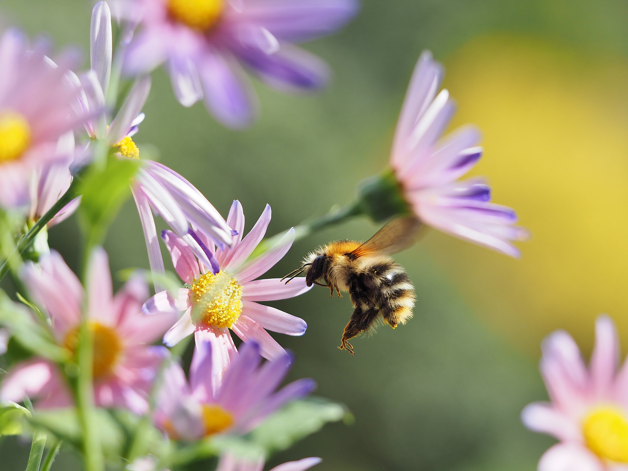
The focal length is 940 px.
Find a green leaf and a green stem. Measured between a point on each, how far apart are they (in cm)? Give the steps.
Green leaf: pixel (297, 422), depth ≈ 10.1 cm
Green stem: pixel (312, 226), depth ≈ 10.9 cm
Difference across the image ≈ 2.1 cm
Depth difference = 10.9 - 10.1 = 0.8 cm
Straight-line distance = sqrt(difference across the image^2 + depth difference^2) = sqrt(2.1^2 + 0.8^2) = 2.2 cm
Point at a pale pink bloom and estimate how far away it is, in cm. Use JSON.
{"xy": [445, 166], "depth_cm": 10.9}
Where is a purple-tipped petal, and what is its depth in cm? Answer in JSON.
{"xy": [149, 234], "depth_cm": 13.2}
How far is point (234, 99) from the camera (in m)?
0.09
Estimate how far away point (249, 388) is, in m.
0.10
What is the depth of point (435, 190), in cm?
11.0
